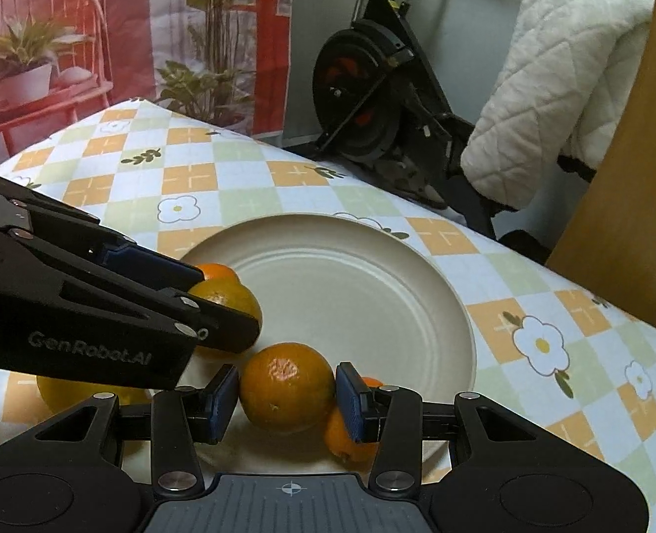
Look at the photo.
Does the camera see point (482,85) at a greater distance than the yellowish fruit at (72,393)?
Yes.
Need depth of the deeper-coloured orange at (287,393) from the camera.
Roughly 125 mm.
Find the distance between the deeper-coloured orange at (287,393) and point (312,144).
Roughly 1363 mm.
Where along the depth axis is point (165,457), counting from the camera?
Roughly 60 mm.
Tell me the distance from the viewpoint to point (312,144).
Roughly 1385 mm.
